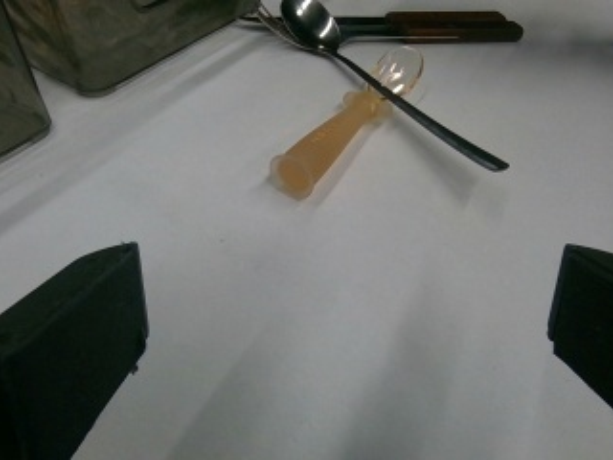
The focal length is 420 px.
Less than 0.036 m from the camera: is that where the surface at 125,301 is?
no
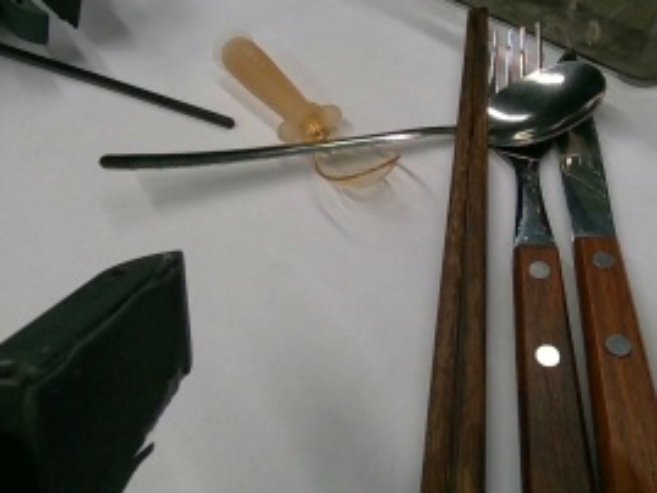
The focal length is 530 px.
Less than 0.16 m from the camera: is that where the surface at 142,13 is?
no
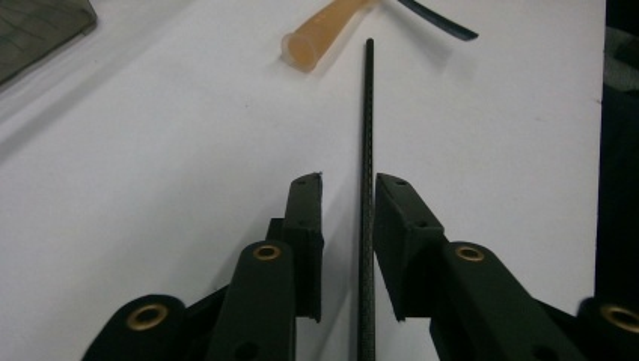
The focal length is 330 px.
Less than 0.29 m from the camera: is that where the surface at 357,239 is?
yes
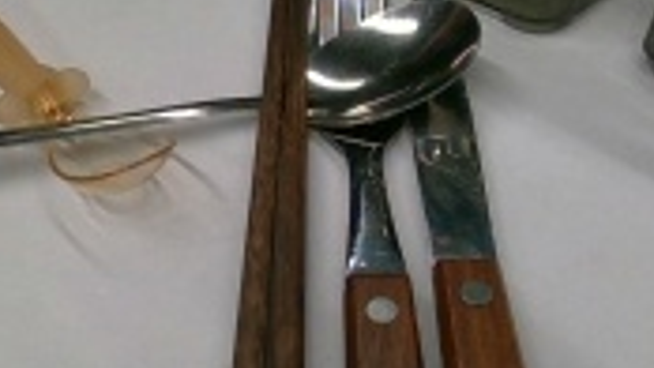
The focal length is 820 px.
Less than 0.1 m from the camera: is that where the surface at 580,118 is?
no
